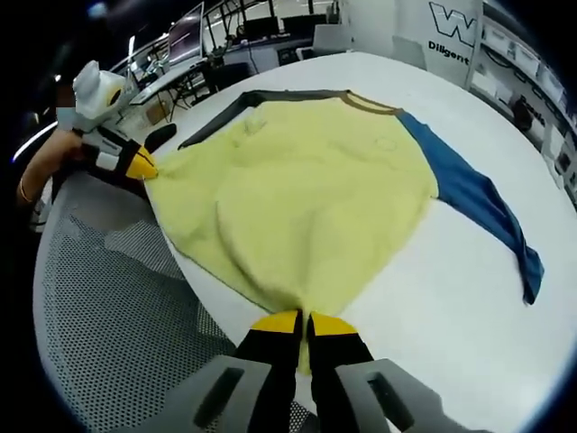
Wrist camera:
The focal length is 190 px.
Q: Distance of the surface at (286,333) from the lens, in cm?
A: 8.5
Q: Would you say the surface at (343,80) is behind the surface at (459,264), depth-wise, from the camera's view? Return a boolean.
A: True
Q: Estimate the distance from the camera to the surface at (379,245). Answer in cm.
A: 16.6
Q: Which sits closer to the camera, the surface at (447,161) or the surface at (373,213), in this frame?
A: surface at (373,213)
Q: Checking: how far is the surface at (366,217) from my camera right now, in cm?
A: 17.7
